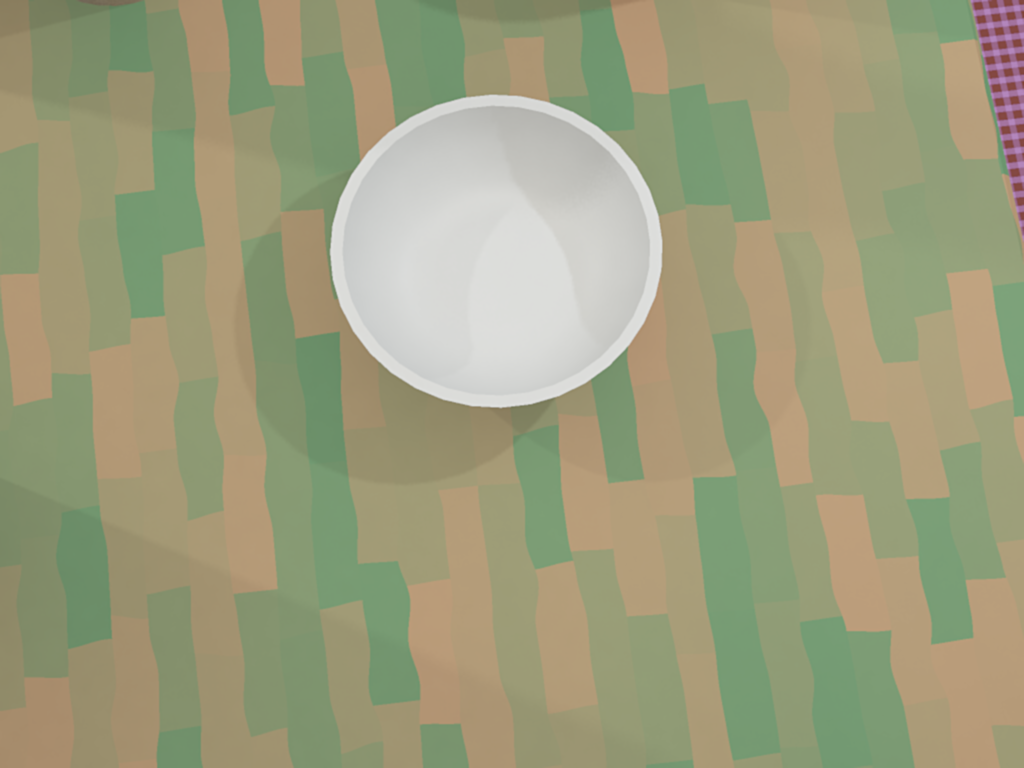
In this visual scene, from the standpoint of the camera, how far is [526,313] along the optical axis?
0.475 meters

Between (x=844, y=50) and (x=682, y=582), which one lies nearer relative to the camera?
(x=682, y=582)

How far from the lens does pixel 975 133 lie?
49.3 centimetres

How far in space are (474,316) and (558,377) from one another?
0.108ft

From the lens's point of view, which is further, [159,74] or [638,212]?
[159,74]

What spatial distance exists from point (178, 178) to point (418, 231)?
0.222 feet

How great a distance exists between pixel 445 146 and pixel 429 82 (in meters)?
0.030

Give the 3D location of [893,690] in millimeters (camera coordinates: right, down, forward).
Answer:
(95, 76, 452)

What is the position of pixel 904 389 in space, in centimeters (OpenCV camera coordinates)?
(10.2, 0.1, 47.4)

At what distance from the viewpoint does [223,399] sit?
0.473 meters

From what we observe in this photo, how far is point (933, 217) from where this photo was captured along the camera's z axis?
1.597 ft

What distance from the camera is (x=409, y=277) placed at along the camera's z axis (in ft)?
1.566

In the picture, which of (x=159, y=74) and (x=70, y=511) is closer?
(x=70, y=511)

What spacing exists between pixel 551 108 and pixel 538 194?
0.025m

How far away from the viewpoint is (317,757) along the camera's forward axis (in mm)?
448

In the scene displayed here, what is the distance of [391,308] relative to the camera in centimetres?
47.0

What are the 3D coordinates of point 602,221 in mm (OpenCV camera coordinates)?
(24, -43, 476)

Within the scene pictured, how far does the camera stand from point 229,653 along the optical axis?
17.92 inches

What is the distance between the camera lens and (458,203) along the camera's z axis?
0.483m

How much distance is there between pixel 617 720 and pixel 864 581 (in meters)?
0.072

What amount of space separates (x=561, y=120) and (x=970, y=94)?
117 millimetres
